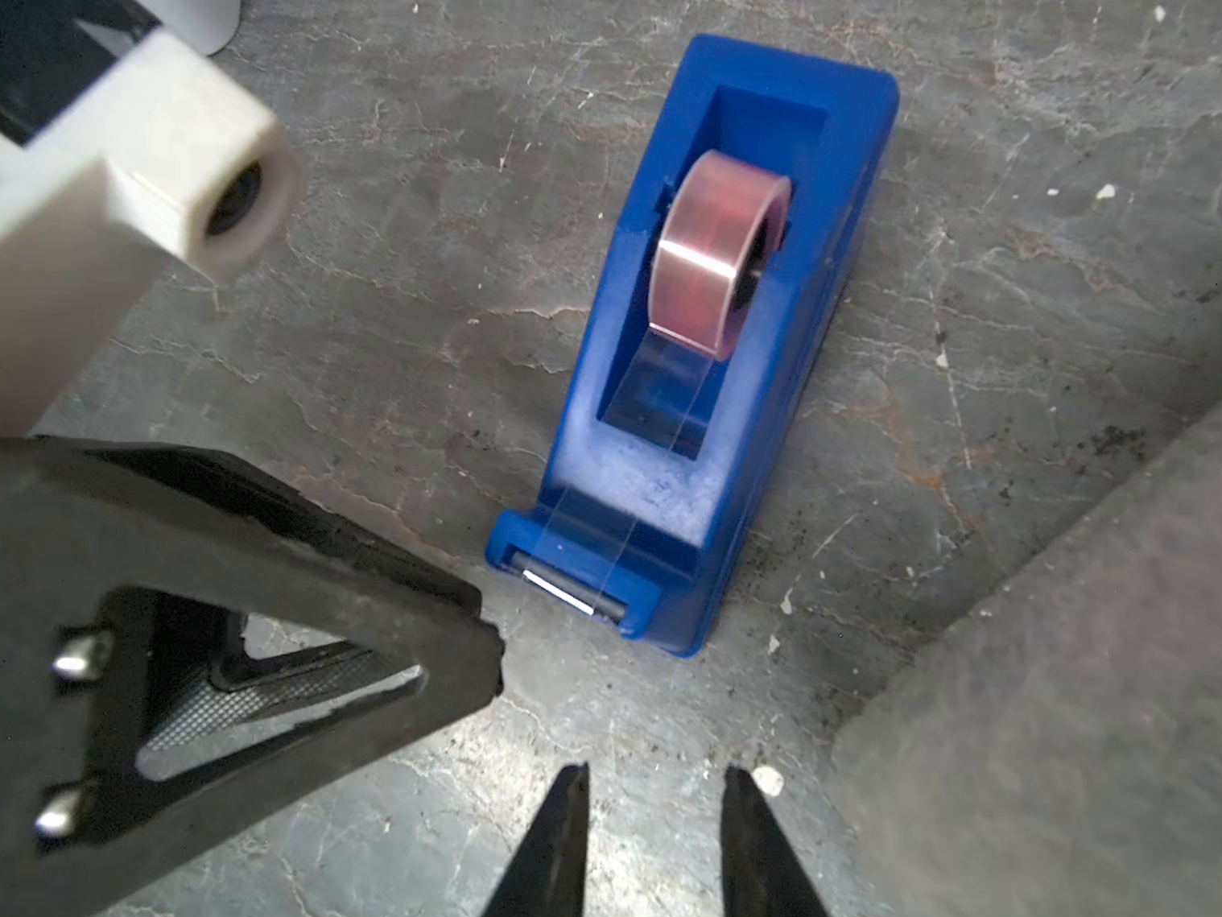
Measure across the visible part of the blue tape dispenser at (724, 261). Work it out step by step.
True size ≈ 14.1 cm
Edge pixels: (588, 614), (804, 56)
Size in the image = √((804 − 588)² + (614 − 56)²) = 598 px
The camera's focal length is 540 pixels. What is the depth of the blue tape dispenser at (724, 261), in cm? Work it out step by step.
Distance = focal length × true size / size in the image = 540 × 14.1 / 598 = 12.7 cm
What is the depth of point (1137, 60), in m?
0.192
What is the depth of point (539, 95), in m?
0.234
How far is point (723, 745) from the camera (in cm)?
17.3
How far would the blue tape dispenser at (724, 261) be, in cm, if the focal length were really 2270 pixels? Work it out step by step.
Distance = focal length × true size / size in the image = 2270 × 14.1 / 598 = 53.5 cm
